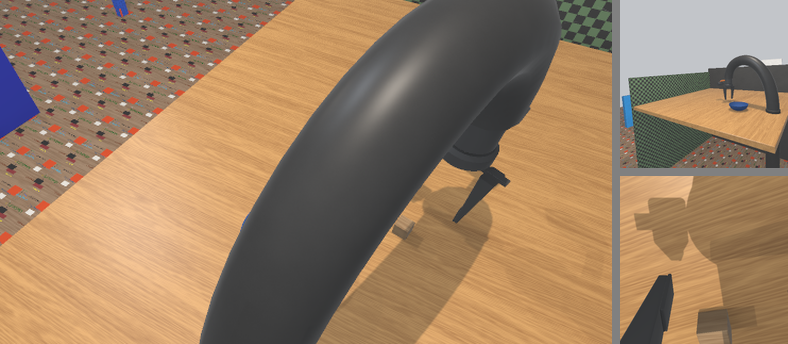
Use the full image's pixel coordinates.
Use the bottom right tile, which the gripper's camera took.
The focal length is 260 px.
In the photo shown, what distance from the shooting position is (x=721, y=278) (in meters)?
0.189

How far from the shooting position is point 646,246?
17.7cm

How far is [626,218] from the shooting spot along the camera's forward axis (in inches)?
6.59

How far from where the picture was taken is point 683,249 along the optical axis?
177 mm

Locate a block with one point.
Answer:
(714, 331)

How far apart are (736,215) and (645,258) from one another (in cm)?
6.9

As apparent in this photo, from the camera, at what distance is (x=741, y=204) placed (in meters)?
0.158

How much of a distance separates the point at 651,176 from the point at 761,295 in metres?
0.113

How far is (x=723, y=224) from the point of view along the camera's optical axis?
0.545 feet

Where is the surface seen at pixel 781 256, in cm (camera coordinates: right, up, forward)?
(5.2, 0.3, 17.7)

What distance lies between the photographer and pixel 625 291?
200mm

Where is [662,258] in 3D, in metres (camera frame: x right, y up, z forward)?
(-0.028, 0.001, 0.182)

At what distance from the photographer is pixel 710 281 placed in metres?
0.191
